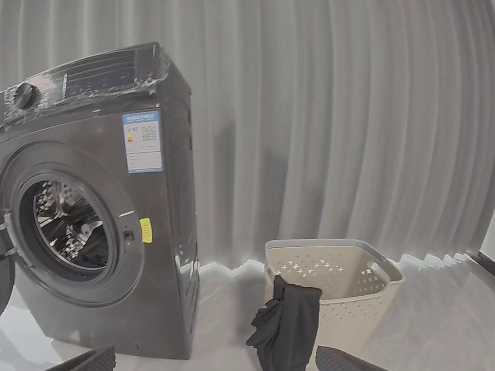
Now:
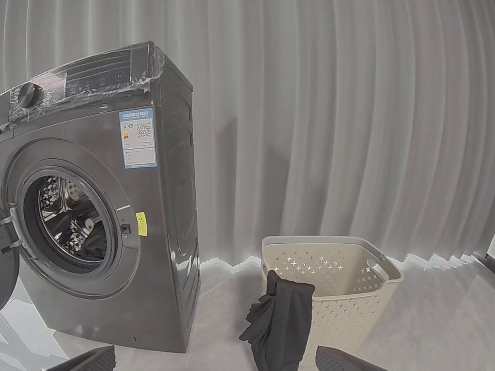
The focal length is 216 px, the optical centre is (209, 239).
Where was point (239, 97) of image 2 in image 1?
[238, 100]
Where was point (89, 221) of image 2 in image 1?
[85, 226]
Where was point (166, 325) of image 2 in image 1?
[169, 333]
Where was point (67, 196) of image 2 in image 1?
[63, 201]
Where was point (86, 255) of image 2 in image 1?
[85, 262]
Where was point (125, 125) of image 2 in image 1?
[129, 128]
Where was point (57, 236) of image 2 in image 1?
[53, 242]
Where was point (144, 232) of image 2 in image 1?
[148, 238]
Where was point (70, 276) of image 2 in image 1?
[69, 284]
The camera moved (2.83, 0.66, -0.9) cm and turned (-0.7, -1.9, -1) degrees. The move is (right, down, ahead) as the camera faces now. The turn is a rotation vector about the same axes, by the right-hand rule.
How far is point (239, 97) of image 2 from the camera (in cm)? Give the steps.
In image 1: (238, 100)
Lens distortion: too large to triangulate
Depth ≈ 74.5 cm
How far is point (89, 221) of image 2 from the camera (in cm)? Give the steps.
In image 1: (85, 226)
Lens distortion: too large to triangulate
Depth ≈ 82.8 cm
